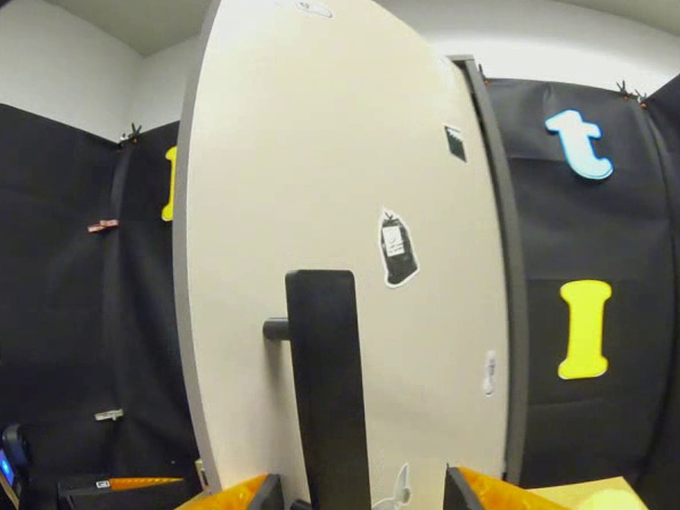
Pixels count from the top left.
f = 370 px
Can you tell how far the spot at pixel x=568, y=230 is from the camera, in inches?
32.2in.
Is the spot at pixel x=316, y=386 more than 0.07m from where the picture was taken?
Yes.
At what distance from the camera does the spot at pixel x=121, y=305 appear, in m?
0.954m.
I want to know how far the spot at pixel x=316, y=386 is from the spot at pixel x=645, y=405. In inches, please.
42.3in.
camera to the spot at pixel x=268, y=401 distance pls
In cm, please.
13.2cm.
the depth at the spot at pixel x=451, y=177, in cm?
31.0cm.
